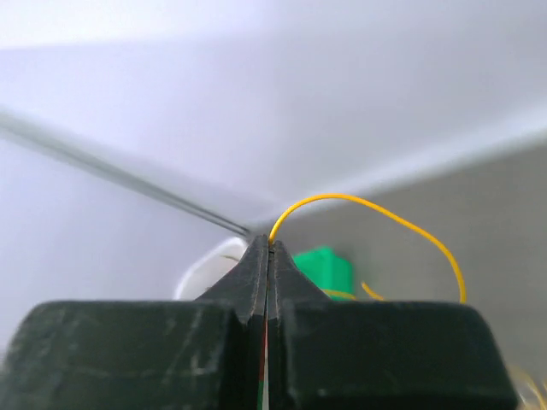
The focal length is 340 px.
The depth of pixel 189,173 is 34.4 in.
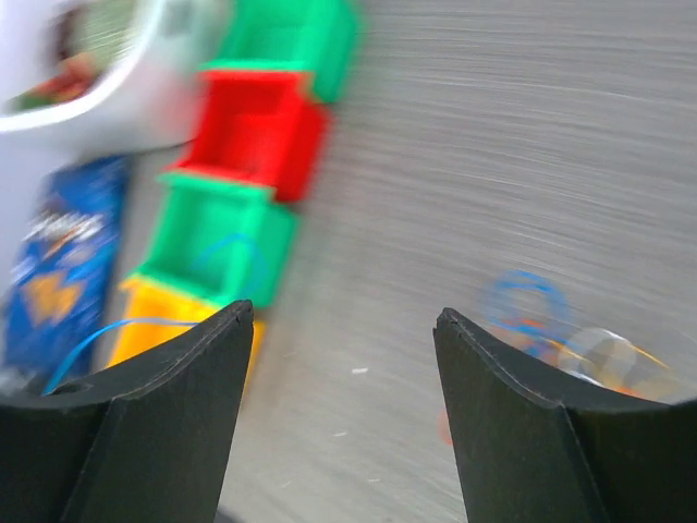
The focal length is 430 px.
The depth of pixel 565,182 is 14.4 in.
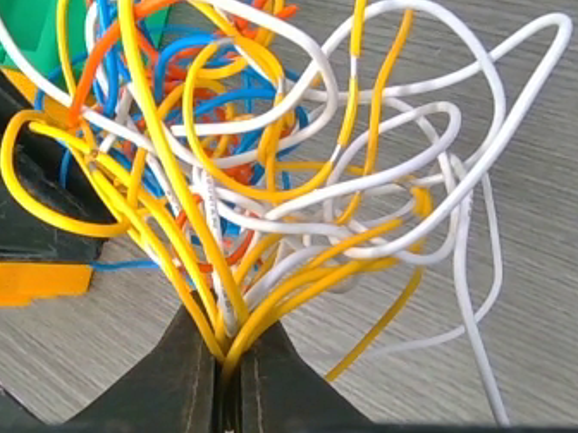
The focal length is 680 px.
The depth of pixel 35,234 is 7.2 in.
